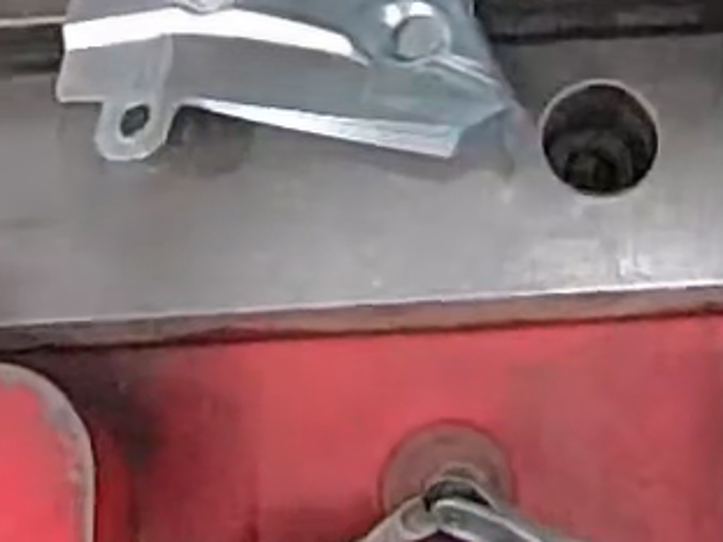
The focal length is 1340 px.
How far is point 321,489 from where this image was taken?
0.626 m

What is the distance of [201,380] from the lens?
2.052ft

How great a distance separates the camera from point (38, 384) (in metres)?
0.560

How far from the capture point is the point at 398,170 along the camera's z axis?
587 mm

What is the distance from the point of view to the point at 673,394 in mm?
625

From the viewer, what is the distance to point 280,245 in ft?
1.926

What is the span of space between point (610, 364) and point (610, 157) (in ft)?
0.323

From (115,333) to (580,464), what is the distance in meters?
0.223

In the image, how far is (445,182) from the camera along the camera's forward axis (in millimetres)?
587

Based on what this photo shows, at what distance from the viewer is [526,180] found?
0.589 meters

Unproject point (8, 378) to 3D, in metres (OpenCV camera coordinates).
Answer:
(-0.145, 0.044, 0.561)

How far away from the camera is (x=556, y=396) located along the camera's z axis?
635mm

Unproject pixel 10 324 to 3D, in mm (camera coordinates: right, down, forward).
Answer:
(-155, 24, 603)

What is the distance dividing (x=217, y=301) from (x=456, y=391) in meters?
0.127

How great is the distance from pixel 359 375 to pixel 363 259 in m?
0.072

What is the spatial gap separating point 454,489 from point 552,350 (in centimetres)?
12.6

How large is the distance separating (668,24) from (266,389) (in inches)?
10.16

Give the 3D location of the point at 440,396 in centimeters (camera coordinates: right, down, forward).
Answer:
(3.8, 6.0, 63.9)
